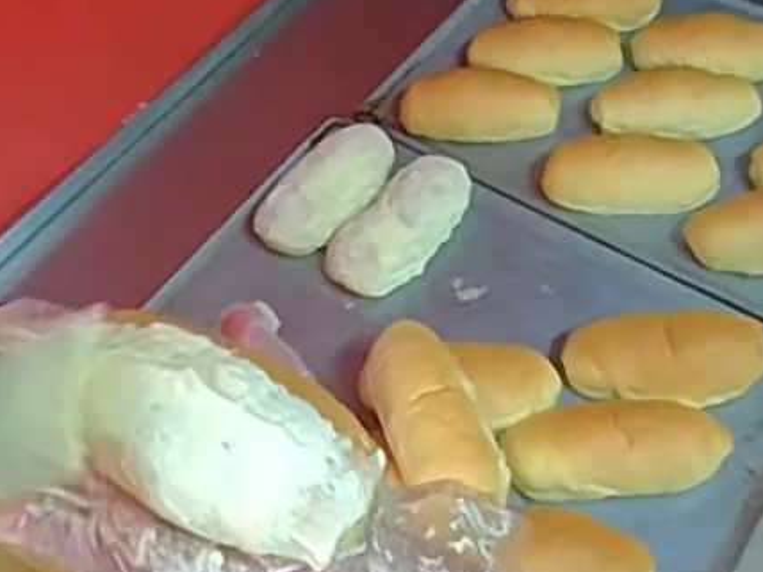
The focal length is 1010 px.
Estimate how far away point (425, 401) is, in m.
0.625
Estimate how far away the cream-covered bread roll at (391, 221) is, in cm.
79.0
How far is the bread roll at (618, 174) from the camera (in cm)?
80.7
